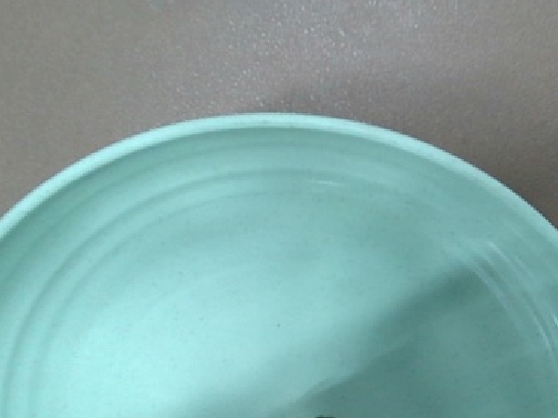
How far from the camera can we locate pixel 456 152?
0.16 metres

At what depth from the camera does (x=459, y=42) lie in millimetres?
156

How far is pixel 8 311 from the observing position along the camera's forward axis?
0.16 meters

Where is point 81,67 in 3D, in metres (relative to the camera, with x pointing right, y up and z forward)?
(-0.053, 0.038, 0.168)

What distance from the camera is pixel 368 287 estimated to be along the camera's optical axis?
0.16 m

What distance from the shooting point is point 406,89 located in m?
0.16

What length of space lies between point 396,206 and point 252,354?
6.0cm

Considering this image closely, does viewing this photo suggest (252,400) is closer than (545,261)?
No

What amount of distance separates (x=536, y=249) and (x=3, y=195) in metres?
0.15

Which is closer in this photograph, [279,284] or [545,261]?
[545,261]

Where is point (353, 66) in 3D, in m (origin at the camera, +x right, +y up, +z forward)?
(0.021, 0.038, 0.160)

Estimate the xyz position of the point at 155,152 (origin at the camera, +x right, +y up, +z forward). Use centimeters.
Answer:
(-2.9, 1.3, 14.6)

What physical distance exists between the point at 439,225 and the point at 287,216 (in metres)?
0.04

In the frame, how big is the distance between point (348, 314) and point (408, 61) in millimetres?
72

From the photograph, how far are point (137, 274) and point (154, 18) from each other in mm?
69

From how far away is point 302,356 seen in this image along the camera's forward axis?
0.17m

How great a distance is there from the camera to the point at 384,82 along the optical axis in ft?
0.52

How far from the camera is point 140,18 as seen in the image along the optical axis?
0.16 metres

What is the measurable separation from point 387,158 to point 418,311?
46mm

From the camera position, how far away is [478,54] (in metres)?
0.16
